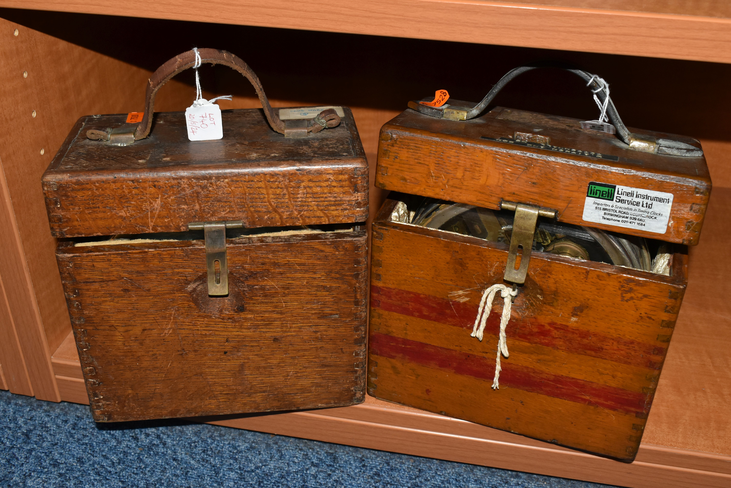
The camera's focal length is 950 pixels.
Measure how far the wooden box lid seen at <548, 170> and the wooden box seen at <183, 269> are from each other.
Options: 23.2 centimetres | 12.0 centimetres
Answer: 23.2 centimetres
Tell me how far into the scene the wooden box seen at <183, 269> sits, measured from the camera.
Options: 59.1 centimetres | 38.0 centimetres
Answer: 59.1 centimetres
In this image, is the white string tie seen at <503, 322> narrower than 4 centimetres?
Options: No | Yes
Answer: Yes
